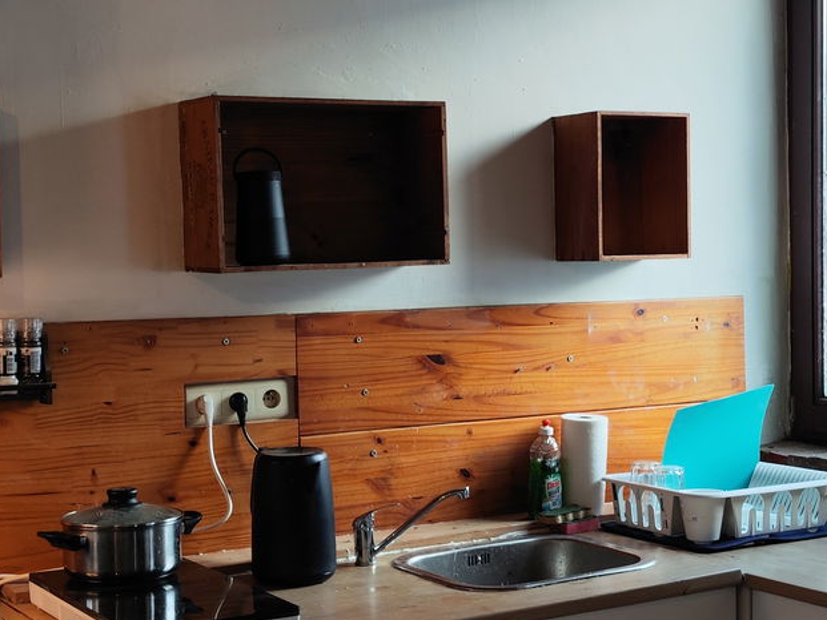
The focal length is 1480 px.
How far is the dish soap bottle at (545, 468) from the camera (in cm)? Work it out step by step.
Edges: (545, 420), (545, 514)
Real span ~ 21.8 cm
Span in the image = 514 - 420 = 94 px
Depth = focal length * real span / span in the image = 1480 * 21.8 / 94 = 343.2 cm
